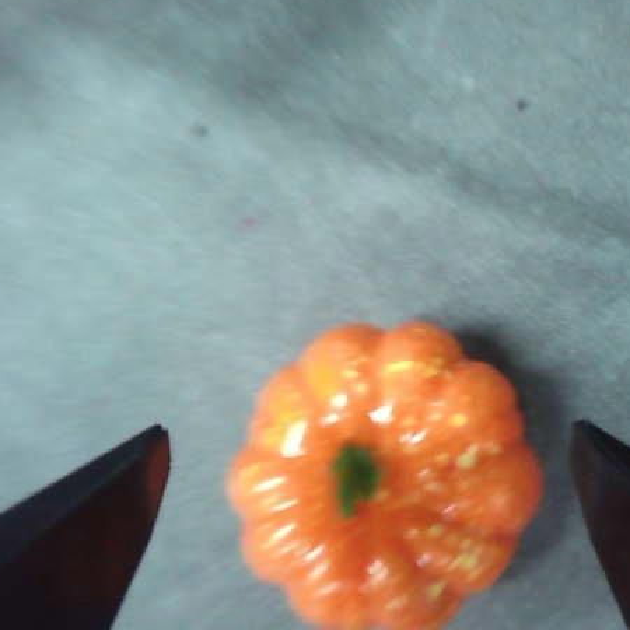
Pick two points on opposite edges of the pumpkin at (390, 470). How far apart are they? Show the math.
Real span: about 7.7 cm
Edge pixels: (280, 588), (490, 365)
Span in pixels = sqrt((490 - 280)^2 + (588 - 365)^2) = 306 px
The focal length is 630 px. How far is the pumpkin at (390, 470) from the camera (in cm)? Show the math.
Distance = focal length * real span / span in pixels = 630 * 7.7 / 306 = 15.9 cm
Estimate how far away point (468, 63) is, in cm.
23.2
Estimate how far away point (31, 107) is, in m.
0.272
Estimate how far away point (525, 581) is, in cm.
19.2
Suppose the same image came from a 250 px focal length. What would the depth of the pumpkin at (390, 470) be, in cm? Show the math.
Distance = focal length * real span / span in pixels = 250 * 7.7 / 306 = 6.3 cm
